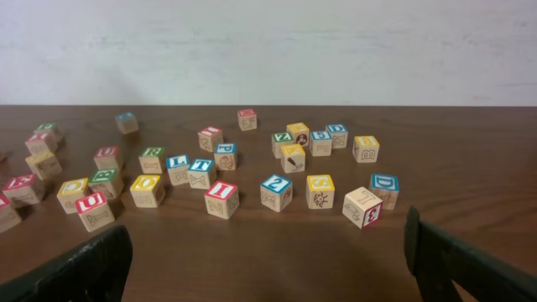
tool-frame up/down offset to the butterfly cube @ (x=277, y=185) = Down: 10.5 cm
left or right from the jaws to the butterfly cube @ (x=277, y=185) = Right
